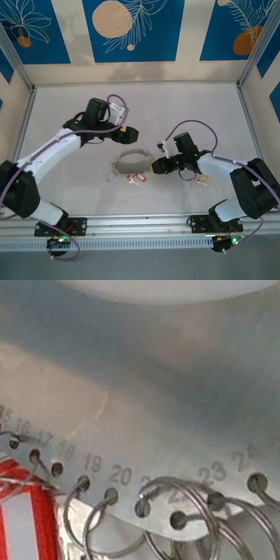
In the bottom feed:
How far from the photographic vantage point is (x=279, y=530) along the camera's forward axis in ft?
0.404

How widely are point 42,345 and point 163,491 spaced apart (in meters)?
0.059

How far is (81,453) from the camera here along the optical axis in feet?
0.499

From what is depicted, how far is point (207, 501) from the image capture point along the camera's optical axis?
5.18 inches

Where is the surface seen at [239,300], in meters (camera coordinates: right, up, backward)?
(0.022, 0.027, -0.135)

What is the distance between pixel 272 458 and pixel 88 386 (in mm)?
53

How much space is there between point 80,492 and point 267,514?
0.162 feet

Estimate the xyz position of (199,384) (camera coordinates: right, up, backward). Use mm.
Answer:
(14, 8, -137)

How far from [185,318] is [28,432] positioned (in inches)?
2.17

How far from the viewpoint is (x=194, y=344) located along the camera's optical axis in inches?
5.50

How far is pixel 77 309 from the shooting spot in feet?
0.526

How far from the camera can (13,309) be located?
17.3 cm

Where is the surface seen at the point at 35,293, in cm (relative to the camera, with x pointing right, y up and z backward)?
(-3.1, 3.8, -17.0)

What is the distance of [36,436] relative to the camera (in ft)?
0.526

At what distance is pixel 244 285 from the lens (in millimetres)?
135

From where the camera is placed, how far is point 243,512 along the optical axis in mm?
128

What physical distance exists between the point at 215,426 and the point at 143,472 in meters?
0.021
